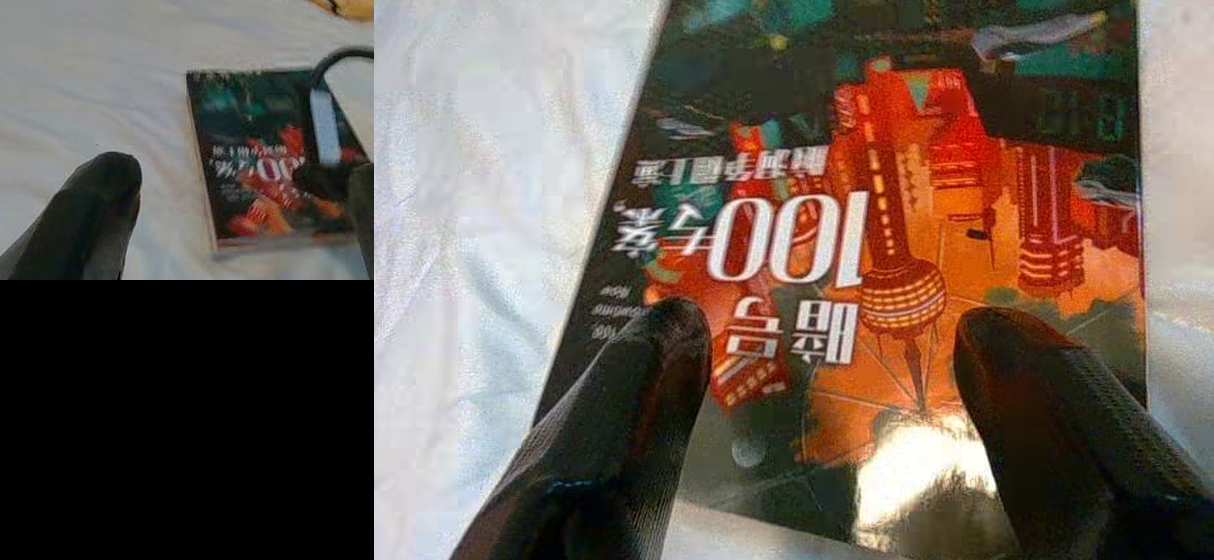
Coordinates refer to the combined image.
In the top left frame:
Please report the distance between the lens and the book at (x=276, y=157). 14.7 inches
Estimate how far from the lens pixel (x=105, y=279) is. 3.1 inches
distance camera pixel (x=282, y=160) 14.6 inches
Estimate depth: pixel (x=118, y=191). 3.6 inches
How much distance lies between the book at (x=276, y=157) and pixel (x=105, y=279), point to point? 12.1 inches
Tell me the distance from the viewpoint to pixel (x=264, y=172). 14.2 inches
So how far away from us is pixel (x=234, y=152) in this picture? 14.9 inches
